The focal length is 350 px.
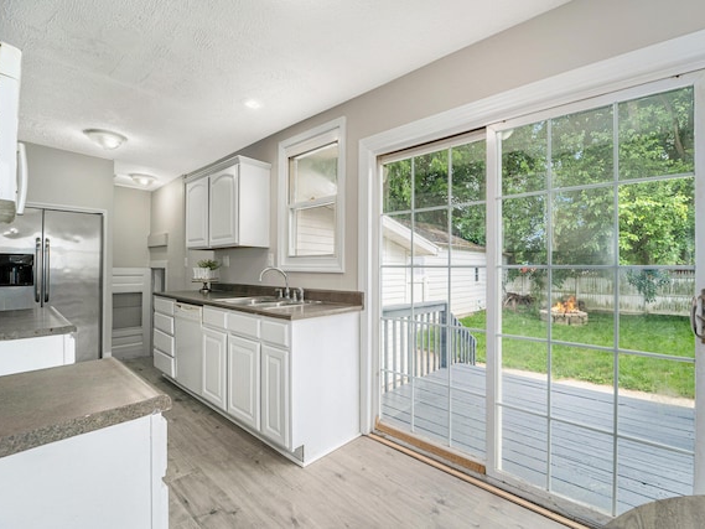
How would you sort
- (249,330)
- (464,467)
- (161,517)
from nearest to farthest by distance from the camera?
1. (161,517)
2. (464,467)
3. (249,330)

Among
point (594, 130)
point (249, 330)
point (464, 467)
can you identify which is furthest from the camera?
point (249, 330)

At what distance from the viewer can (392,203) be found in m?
2.46

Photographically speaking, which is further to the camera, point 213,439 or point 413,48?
point 213,439

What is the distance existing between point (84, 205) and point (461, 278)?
4138mm

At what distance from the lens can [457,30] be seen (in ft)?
5.97

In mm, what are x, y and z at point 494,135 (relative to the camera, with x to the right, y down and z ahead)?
(792, -713, 1884)

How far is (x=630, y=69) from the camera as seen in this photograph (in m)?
1.43

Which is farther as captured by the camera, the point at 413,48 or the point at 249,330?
the point at 249,330

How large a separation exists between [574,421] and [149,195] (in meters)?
5.98

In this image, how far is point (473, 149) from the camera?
6.69 ft

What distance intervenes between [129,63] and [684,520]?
3.09 metres

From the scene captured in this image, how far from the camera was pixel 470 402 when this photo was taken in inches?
80.0

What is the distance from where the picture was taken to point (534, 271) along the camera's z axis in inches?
69.3

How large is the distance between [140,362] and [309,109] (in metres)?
3.79

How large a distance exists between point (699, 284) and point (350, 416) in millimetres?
2030

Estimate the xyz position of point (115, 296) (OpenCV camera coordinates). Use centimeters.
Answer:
(-315, 43, 484)

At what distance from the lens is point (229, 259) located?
4010 millimetres

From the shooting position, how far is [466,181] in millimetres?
2069

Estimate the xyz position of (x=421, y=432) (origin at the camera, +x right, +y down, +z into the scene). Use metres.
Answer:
(0.46, 1.11, 2.27)

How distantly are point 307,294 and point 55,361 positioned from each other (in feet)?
5.30

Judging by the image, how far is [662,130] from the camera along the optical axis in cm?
141

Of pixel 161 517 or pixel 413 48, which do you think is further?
pixel 413 48
